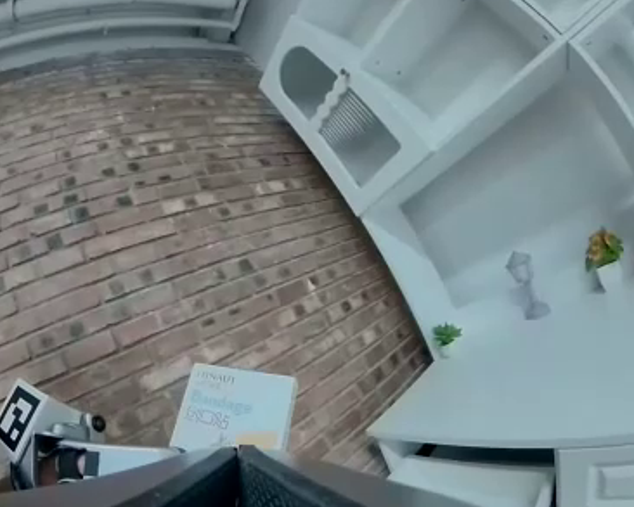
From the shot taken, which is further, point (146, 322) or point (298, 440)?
point (298, 440)

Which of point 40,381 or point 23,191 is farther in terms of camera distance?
point 23,191

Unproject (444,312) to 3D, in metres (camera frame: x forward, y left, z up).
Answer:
(0.904, -0.448, -0.185)

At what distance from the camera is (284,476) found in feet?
0.214

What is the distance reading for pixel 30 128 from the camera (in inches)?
20.19

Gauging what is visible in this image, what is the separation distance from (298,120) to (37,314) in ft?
3.162

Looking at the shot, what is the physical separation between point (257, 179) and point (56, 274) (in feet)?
2.218

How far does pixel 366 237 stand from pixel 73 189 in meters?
0.996

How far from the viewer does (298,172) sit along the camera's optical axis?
1036 millimetres

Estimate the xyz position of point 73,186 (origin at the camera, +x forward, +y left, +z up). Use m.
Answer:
(0.521, 0.626, 0.226)

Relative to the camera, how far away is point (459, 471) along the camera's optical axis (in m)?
0.426

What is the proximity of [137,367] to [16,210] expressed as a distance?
21.13 inches

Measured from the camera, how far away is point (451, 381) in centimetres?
60.1

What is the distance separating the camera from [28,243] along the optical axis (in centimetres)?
39.0

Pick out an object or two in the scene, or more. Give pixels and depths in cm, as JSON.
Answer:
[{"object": "box", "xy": [232, 407], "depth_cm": 15.8}]

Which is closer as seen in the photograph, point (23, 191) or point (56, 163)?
point (23, 191)

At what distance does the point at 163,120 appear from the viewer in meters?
0.809

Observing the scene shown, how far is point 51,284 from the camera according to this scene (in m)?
0.386
